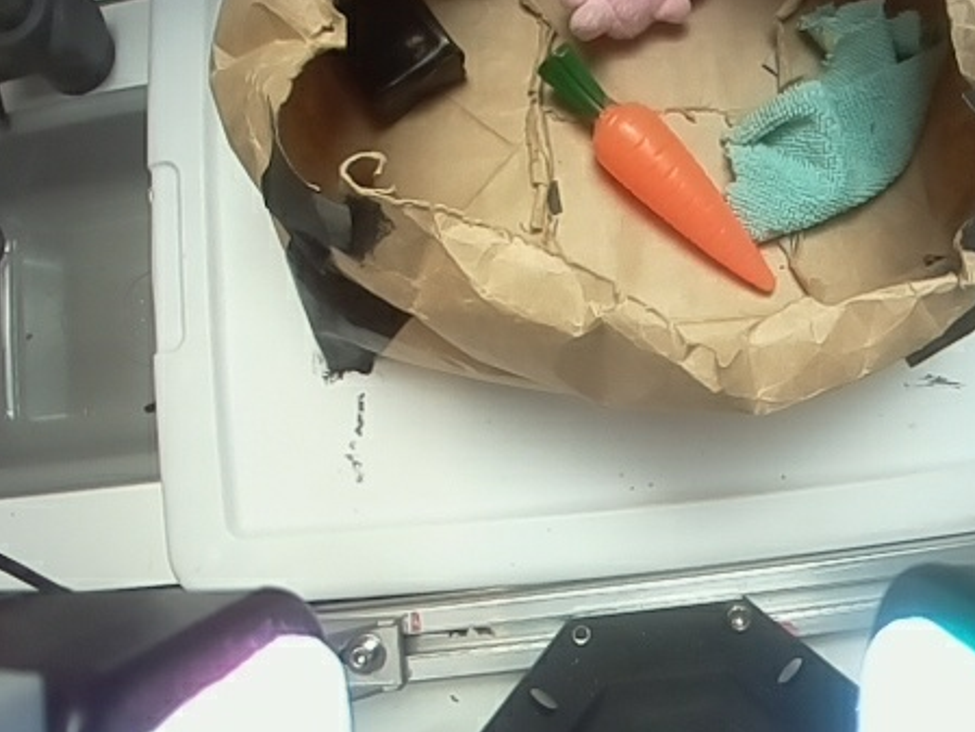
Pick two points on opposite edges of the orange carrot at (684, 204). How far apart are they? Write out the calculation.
Real span ≈ 12.6 cm
Endpoints: (551, 51), (761, 292)
Apparent span = sqrt((761 - 551)^2 + (292 - 51)^2) = 320 px
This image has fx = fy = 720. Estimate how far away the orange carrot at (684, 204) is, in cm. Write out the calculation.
Depth = focal length * real span / apparent span = 720 * 12.6 / 320 = 28.4 cm
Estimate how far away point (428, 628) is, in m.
0.29
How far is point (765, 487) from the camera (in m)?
0.29
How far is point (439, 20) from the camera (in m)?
0.30
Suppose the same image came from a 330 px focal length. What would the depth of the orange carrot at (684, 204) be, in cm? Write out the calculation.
Depth = focal length * real span / apparent span = 330 * 12.6 / 320 = 13.0 cm
